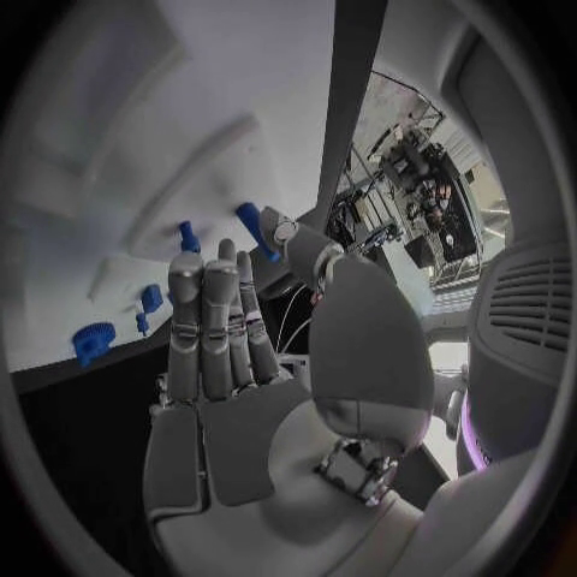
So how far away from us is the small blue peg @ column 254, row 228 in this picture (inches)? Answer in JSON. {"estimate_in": 4.8}
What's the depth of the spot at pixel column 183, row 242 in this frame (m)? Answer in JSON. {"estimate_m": 0.097}
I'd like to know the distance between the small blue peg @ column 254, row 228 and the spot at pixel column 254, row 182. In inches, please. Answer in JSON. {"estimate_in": 1.2}
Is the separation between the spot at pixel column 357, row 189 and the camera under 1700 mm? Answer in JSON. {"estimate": true}
